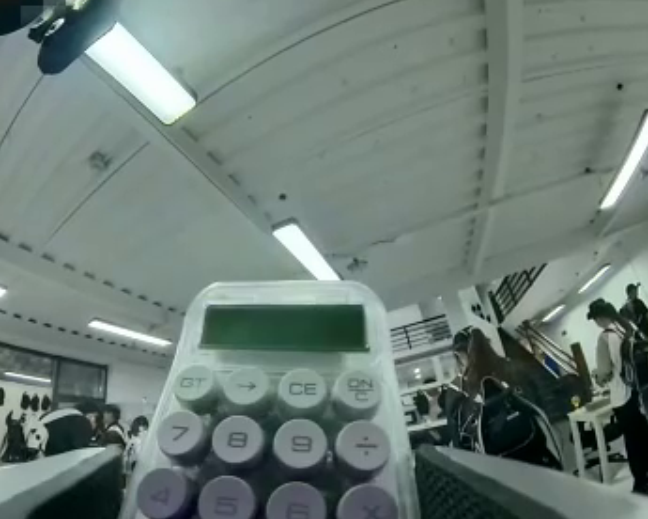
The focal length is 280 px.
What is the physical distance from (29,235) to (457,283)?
5.003 meters

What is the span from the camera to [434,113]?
1.898m

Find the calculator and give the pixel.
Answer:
(267, 463)

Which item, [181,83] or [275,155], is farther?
[275,155]

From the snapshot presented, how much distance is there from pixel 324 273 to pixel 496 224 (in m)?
2.116

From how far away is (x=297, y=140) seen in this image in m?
1.882

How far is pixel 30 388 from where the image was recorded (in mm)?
2595

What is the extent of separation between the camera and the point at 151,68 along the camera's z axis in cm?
93.7

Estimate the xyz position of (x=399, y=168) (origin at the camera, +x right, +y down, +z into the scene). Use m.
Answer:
(0.597, -0.722, 2.275)

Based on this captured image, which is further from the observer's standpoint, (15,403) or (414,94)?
(15,403)

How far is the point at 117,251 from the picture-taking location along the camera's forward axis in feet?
7.407

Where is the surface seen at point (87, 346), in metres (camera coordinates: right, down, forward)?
(-3.971, 1.349, 3.593)

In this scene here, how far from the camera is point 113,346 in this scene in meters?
4.031

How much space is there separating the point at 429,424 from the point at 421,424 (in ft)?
0.407

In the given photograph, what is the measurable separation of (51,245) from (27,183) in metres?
0.778

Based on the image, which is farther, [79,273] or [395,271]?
[395,271]

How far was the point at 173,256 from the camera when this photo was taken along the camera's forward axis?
8.346 feet

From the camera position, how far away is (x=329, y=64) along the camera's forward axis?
1.506 metres
